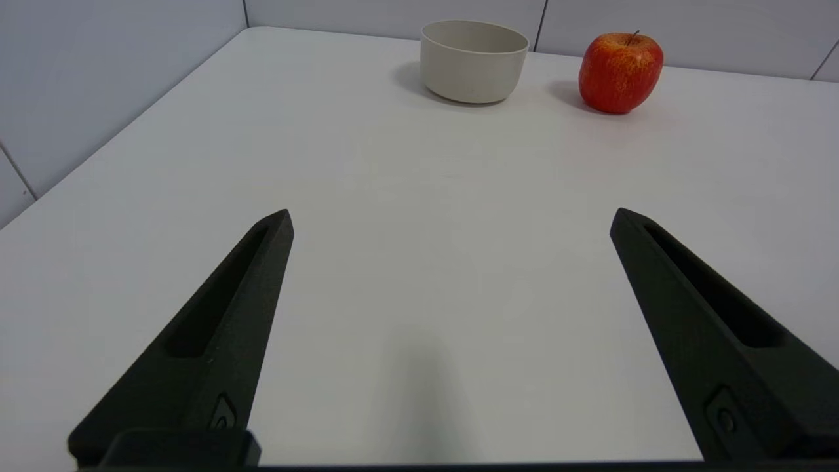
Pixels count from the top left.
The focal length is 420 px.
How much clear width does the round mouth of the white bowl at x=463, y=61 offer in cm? 11
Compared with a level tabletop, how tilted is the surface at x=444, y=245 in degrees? 0
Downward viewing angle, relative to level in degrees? 41
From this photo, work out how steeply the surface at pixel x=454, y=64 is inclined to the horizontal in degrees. 82
